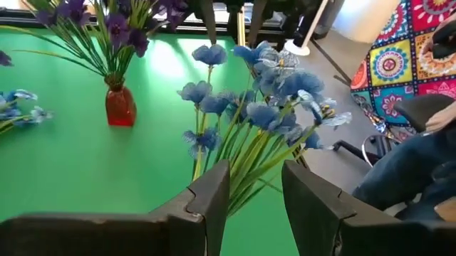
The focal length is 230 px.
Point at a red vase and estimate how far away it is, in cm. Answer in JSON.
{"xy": [121, 106], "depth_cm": 46.1}
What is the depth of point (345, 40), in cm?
301.4
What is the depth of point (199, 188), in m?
0.074
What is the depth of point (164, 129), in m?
0.515
